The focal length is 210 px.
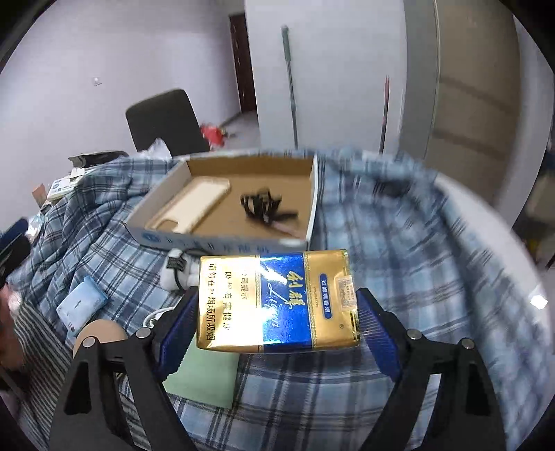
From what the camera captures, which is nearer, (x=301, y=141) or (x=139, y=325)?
(x=139, y=325)

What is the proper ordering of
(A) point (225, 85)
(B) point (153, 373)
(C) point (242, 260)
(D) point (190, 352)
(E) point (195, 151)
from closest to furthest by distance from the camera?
(B) point (153, 373), (C) point (242, 260), (D) point (190, 352), (E) point (195, 151), (A) point (225, 85)

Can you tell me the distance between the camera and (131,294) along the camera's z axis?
20.6 cm

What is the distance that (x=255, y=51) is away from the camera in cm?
95.8

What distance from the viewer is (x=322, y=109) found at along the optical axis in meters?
1.15

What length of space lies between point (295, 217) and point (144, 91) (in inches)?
90.29

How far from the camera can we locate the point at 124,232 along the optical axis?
0.947ft

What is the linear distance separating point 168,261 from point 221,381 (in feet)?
0.42

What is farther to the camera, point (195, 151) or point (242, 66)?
point (242, 66)

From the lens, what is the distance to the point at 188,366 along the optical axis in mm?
142

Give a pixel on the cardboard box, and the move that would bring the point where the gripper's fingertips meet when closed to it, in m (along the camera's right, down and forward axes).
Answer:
(222, 243), offset (-0.056, -0.025, 0.082)

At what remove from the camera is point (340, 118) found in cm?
115.7

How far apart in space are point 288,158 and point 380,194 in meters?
0.16

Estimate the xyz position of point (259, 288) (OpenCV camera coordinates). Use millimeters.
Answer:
(-9, 29, 109)

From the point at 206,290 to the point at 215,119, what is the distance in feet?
11.41

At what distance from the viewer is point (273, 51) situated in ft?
3.10

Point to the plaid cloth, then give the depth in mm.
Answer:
(399, 250), 225 mm

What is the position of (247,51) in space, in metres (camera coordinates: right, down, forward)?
(-0.518, -3.260, 2.796)

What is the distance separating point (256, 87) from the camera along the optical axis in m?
1.14
